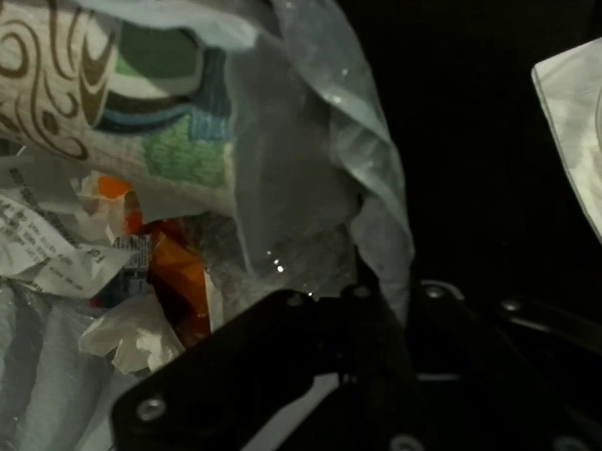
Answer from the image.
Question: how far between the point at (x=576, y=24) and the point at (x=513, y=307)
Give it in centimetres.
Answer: 30.9 centimetres

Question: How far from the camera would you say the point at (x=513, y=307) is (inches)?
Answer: 4.7 inches

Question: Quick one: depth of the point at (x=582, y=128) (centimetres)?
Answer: 35.2 centimetres

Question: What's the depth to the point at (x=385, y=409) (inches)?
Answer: 3.0 inches

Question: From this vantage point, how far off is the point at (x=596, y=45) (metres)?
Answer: 0.334 metres

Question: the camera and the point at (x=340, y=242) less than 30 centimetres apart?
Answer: yes

